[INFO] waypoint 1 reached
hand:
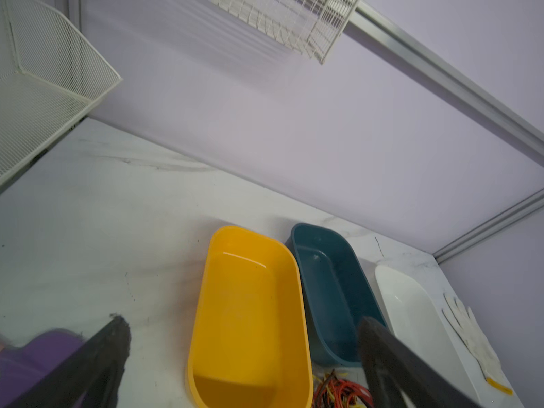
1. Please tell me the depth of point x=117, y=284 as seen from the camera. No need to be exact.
Maybe 30 centimeters.
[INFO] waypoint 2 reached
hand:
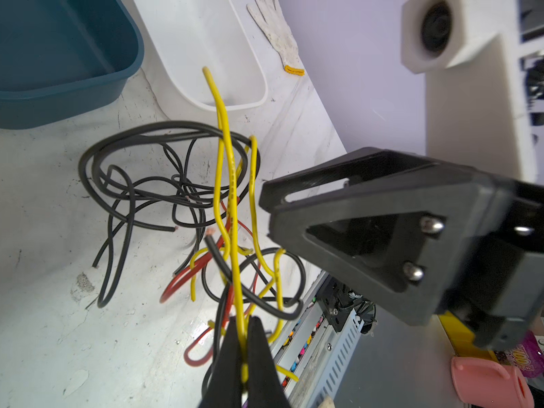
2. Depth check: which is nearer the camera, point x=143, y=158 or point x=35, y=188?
The closer one is point x=35, y=188.
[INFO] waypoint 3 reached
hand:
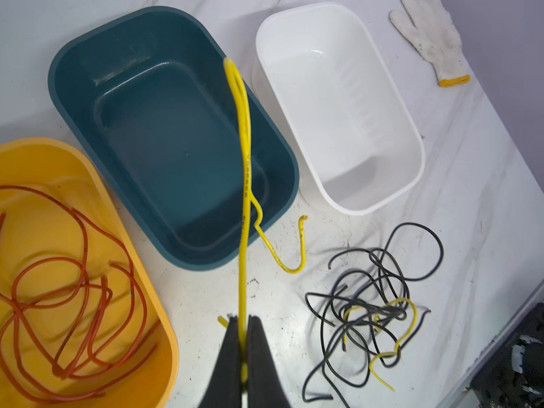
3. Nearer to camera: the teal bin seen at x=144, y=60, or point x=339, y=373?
The teal bin seen at x=144, y=60 is in front.
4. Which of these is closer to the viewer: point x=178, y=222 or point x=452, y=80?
Point x=178, y=222, by the look of it.
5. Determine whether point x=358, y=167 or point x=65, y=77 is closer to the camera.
The nearer one is point x=65, y=77.
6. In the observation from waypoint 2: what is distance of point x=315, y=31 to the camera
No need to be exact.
That's 62 centimeters.
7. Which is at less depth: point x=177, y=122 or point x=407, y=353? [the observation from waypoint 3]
Closer: point x=177, y=122
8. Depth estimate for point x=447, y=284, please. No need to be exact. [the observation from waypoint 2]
I'd estimate 11 centimeters.
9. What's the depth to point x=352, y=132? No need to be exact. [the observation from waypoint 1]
I'd estimate 57 centimeters.
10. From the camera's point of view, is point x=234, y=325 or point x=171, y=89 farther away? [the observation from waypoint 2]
Looks like point x=171, y=89.
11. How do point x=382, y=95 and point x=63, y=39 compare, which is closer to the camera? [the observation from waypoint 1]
It looks like point x=63, y=39 is nearer.
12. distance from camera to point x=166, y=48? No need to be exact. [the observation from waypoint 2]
31 centimeters or so.
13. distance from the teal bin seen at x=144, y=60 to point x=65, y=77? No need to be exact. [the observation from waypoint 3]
Best guess: 9 centimeters.
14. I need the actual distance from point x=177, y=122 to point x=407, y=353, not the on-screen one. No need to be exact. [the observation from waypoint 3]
My estimate is 42 centimeters.
